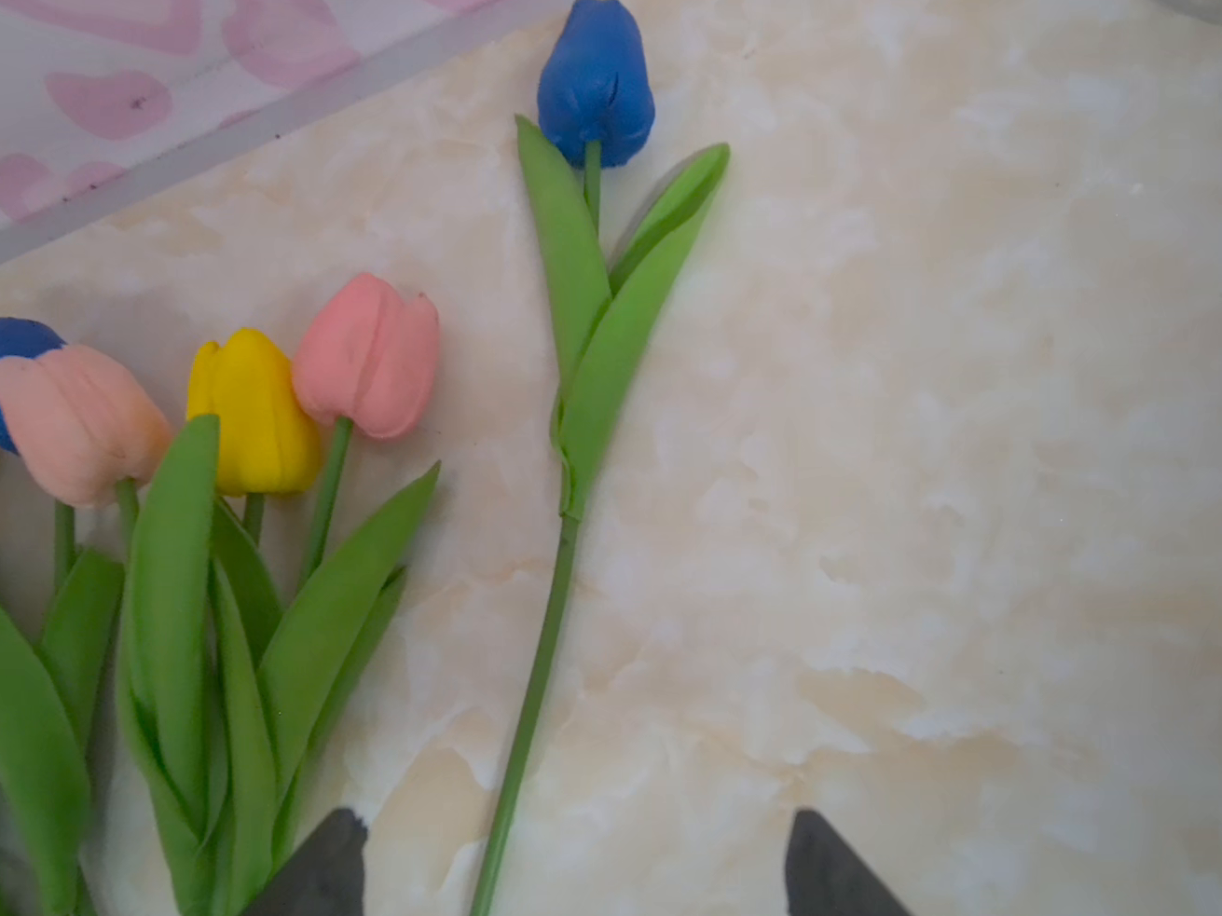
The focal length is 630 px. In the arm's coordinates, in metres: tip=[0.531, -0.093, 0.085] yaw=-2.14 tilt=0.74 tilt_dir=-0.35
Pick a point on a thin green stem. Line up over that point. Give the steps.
Thin green stem: at (569, 526)
Where the gripper would land: (616, 768)
Error right in the image ≈ -0.011 m
Error up in the image ≈ 0.060 m
Image right, in the arm's axes = (cos(yaw), sin(yaw)) = (cos(-2.14), sin(-2.14)) = (-0.539, -0.842)
Image up, in the arm's axes = (-sin(yaw), cos(yaw)) = (0.842, -0.539)
Move = error right · image right + error up · image up = -0.011 · (-0.539, -0.842) + 0.060 · (0.842, -0.539) = (0.056, -0.023) m
Target = tip + move = (0.531, -0.093) + (0.056, -0.023) = (0.587, -0.116) m
Length of the move = √(0.056² + (-0.023)²) = 0.061 m
Lined up before the move (within 0.02 m)? 0.061 ≥ 0.02, so no
